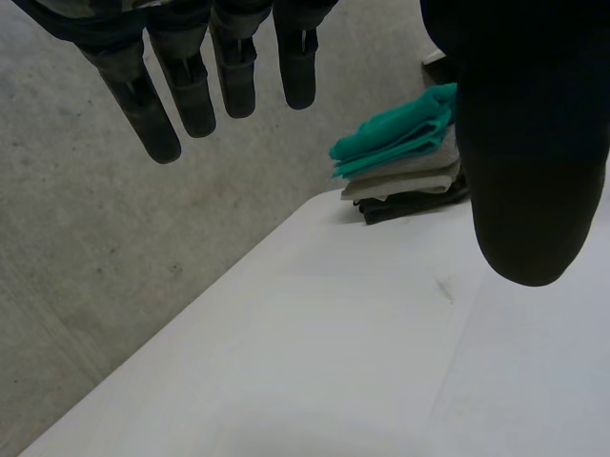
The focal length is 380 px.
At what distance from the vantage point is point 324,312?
0.482 meters

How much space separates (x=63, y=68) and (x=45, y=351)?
0.458m

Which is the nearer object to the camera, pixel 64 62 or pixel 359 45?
pixel 64 62

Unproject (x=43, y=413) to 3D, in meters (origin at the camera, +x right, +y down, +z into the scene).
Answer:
(-0.391, 0.271, 0.552)

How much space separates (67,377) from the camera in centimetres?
57.8

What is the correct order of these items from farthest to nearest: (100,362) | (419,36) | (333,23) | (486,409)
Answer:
(419,36) → (333,23) → (100,362) → (486,409)

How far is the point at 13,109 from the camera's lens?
0.562 metres

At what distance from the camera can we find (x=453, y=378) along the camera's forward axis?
30.6 centimetres

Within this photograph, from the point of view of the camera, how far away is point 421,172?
576 mm

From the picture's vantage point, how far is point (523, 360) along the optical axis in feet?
0.956

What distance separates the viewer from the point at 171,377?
51.3 cm

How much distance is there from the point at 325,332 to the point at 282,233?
44.0 cm

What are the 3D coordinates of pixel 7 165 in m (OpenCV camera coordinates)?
(-0.443, -0.099, 0.550)

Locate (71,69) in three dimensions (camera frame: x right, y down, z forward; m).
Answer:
(-0.395, -0.274, 0.624)

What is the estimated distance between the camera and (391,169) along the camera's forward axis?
601 mm

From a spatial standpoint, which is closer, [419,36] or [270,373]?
[270,373]

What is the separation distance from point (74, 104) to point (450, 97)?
60.5 cm

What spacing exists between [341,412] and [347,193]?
416 millimetres

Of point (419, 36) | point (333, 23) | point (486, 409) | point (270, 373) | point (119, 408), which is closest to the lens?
point (486, 409)

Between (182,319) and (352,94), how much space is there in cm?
88.0

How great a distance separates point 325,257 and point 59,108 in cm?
50.1

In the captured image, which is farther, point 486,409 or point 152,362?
point 152,362

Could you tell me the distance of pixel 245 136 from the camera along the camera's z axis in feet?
2.890
